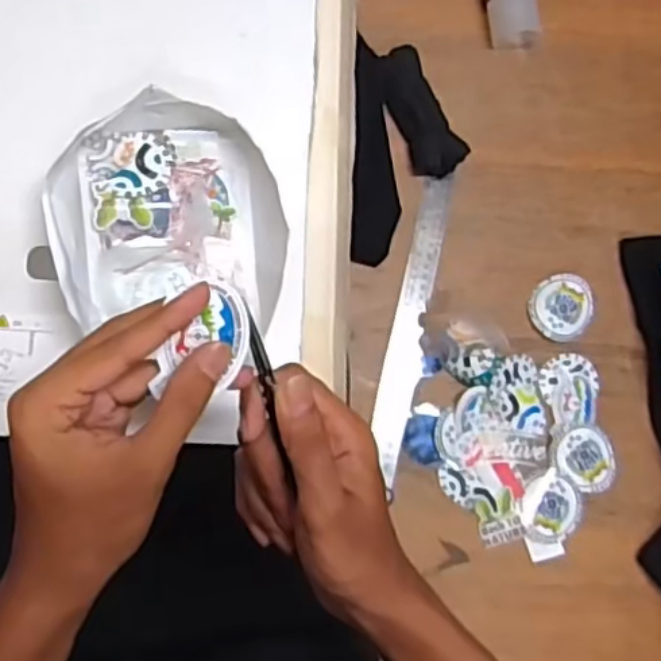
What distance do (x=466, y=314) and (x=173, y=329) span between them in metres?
0.445

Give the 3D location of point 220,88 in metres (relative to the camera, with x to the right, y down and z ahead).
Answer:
(-0.084, -0.184, 0.571)

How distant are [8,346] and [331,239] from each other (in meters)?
0.240

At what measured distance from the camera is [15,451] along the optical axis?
337 mm

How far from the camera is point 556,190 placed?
0.782 metres

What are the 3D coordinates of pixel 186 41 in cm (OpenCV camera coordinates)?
(-11.0, -22.1, 56.9)

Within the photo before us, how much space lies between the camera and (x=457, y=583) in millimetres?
728

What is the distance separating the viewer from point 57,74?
551mm

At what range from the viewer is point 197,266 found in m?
0.538

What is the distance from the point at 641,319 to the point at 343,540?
0.496 m

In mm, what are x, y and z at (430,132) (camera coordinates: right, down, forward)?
(93, -190, 741)

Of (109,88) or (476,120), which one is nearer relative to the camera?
(109,88)

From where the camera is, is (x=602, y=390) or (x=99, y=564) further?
(x=602, y=390)

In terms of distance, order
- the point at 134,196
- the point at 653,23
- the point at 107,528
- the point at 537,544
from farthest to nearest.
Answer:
1. the point at 653,23
2. the point at 537,544
3. the point at 134,196
4. the point at 107,528

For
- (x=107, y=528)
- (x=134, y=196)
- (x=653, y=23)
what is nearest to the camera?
(x=107, y=528)

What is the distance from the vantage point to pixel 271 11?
57.6 cm

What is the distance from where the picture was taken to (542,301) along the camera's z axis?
0.762m

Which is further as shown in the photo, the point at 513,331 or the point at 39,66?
the point at 513,331

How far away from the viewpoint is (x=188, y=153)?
0.549m

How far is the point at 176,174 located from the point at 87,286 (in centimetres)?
10.4

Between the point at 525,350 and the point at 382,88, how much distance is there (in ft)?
0.923

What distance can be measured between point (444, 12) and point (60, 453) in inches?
24.73

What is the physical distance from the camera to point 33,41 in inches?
21.67
